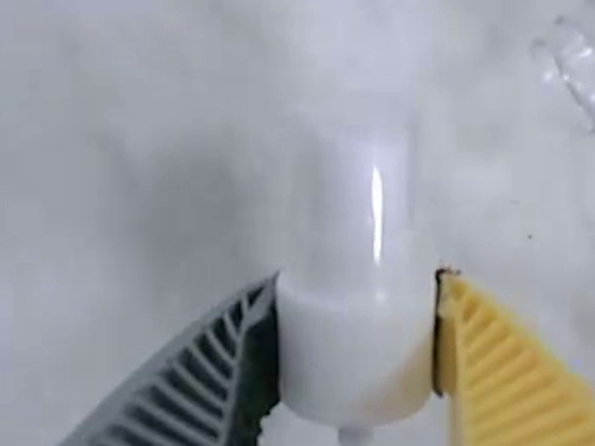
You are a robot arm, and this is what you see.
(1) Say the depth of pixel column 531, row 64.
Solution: ~14.7 cm
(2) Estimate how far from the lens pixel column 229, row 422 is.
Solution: ~9.8 cm
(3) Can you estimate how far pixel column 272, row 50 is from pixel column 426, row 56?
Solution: ~3.0 cm
